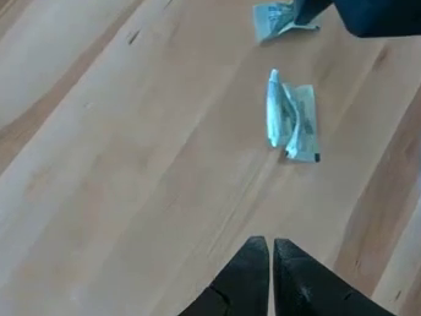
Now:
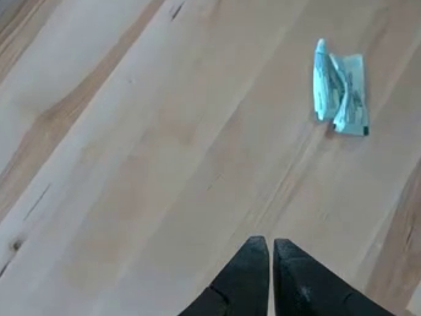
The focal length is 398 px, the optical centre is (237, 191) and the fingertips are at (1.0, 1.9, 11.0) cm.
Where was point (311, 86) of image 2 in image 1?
[265, 114]
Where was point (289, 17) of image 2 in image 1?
[243, 47]
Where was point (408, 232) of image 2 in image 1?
[357, 255]
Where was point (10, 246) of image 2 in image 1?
out of view
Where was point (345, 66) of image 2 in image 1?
[297, 96]
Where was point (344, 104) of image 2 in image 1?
[296, 132]
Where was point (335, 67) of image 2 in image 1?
[288, 97]
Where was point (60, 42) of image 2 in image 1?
[12, 63]
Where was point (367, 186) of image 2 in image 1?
[318, 211]
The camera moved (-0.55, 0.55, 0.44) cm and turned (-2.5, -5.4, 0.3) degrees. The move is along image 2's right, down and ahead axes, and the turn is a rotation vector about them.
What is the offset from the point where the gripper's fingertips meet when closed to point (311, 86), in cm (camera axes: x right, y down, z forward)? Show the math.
In image 1: (265, 114)
Lens distortion: small
Without the rotation = (265, 114) rotated by (2.5, 5.4, -0.3) degrees = (303, 95)
Parallax in y = 95 - 86 = 9 px, too small to triangulate
Depth by eye ≈ 29.7 cm
Right of the camera = (x - centre x) × depth / focal length = (311 - 237) × 29.7 / 398 = 5.5 cm
Down from the camera = (y - centre y) × depth / focal length = (86 - 191) × 29.7 / 398 = -7.8 cm
Offset = (right, down, depth) - fingertips = (5.5, -7.8, 29.7) - (1.0, 1.9, 11.0) = (4.5, -9.7, 18.7) cm
Would closing now pinch that exact spot? no
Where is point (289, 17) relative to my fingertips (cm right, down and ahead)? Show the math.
In image 1: (243, 47)
Lens distortion: small
Without the rotation = (243, 47) rotated by (2.5, 5.4, -0.3) degrees = (280, 26)
Parallax in x = 280 - 289 = -9 px, too small to triangulate
Depth by eye ≈ 30.2 cm
Right of the camera = (x - centre x) × depth / focal length = (289 - 237) × 30.2 / 398 = 3.9 cm
Down from the camera = (y - centre y) × depth / focal length = (17 - 191) × 30.2 / 398 = -13.2 cm
Offset = (right, down, depth) - fingertips = (3.9, -13.2, 30.2) - (1.0, 1.9, 11.0) = (2.9, -15.1, 19.2) cm
Would closing now pinch that exact spot? no
